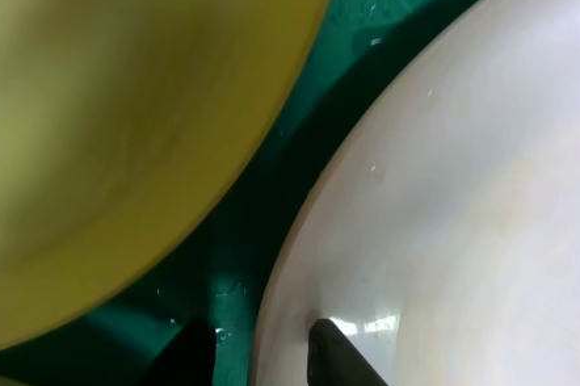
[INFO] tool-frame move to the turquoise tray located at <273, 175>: right by 3 millimeters, up by 34 millimeters, forward by 13 millimeters
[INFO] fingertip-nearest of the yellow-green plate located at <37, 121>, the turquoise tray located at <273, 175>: the turquoise tray
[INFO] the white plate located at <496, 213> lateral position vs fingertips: right by 53 millimeters
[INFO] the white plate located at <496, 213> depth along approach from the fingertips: 11 millimeters
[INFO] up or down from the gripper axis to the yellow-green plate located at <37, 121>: up
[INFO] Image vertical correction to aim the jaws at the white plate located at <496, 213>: up
